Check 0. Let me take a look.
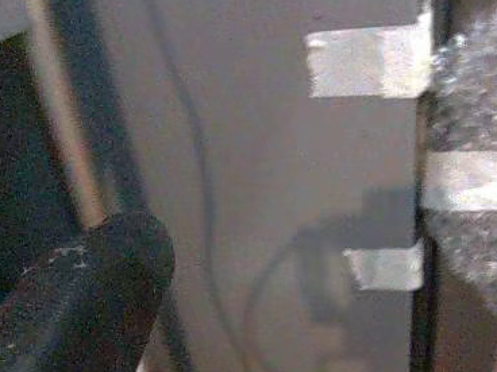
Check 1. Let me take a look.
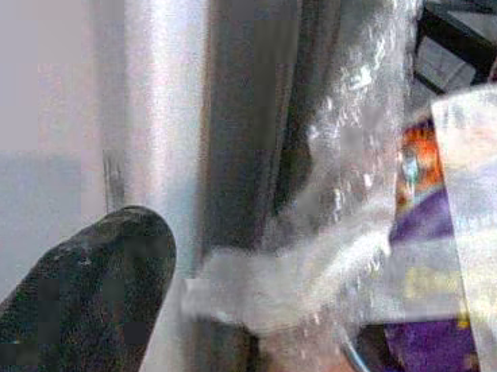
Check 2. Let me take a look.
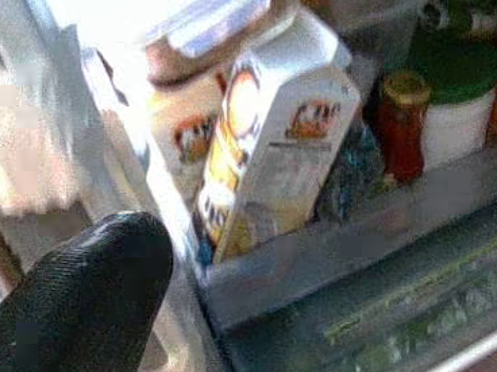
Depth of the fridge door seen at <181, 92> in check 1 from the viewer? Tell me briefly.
16 centimetres, roughly.
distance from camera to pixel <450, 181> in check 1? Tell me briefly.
Roughly 22 centimetres.
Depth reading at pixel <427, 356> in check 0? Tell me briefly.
About 41 centimetres.
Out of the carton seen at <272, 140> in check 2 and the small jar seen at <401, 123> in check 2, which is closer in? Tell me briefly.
The carton, I think.
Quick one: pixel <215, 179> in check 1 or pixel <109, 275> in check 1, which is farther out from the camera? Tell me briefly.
pixel <215, 179> in check 1
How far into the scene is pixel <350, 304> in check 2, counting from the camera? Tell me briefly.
The depth is 52 centimetres.
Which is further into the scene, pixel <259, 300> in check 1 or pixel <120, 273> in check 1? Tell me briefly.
pixel <259, 300> in check 1
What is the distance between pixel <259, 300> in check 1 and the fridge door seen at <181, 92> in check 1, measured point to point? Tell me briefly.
Looks like 7 centimetres.
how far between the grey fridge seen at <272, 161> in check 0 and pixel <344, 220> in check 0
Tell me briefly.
Estimated: 6 centimetres.
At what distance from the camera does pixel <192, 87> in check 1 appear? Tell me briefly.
Somewhere near 16 centimetres.
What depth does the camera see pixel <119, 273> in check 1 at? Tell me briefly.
Maybe 8 centimetres.
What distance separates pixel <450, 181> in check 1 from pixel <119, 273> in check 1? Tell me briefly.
My estimate is 17 centimetres.
